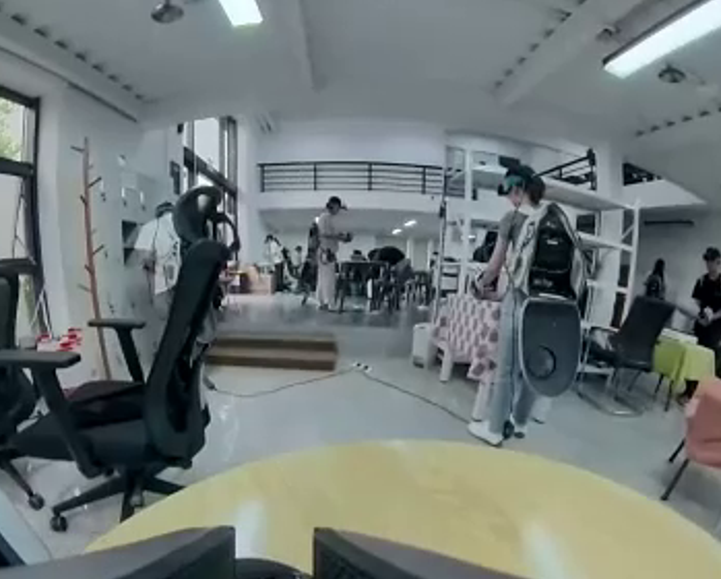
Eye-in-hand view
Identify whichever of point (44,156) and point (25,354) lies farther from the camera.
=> Point (44,156) is further away.
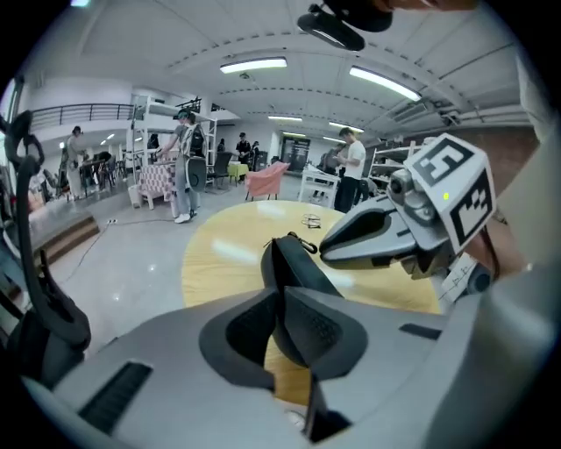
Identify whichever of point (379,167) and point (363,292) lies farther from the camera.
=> Point (379,167) is further away.
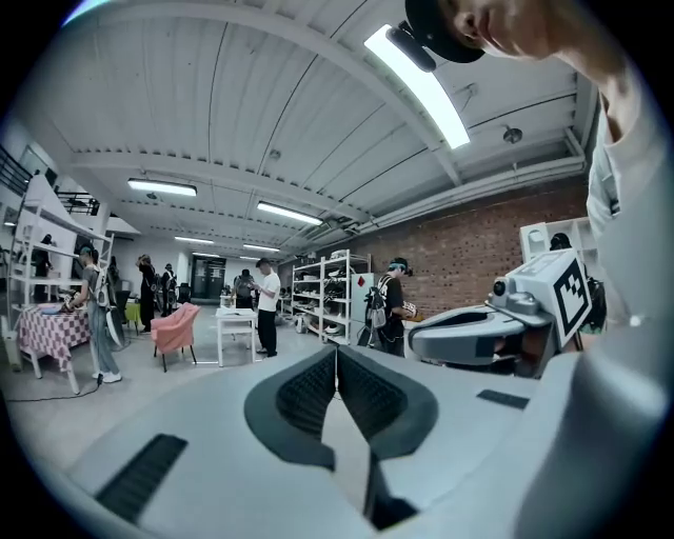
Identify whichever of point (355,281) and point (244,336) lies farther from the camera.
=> Point (244,336) is further away.
